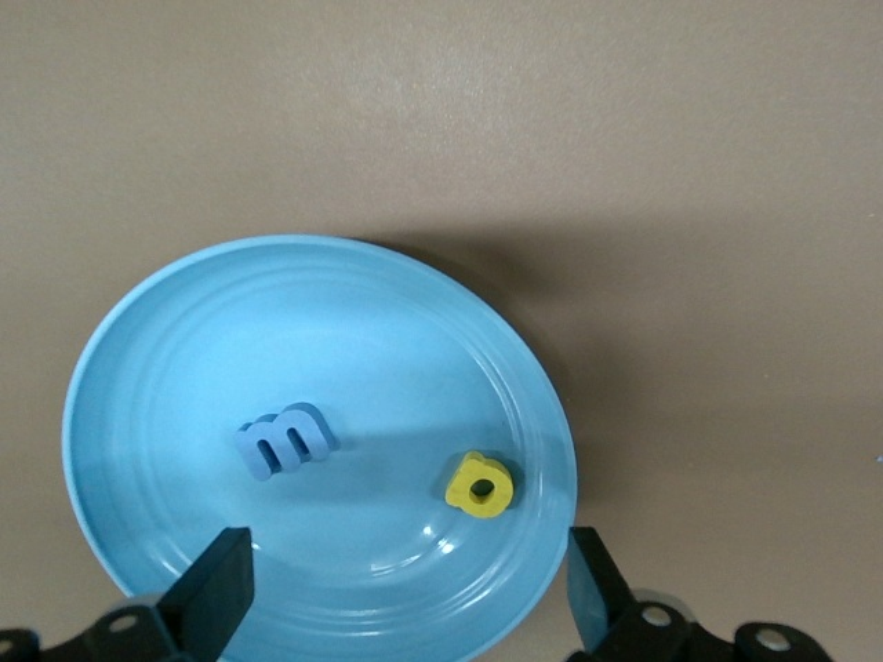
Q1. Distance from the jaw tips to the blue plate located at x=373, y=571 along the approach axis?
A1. 2.6 inches

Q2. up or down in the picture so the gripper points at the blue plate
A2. down

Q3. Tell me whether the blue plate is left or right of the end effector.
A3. left

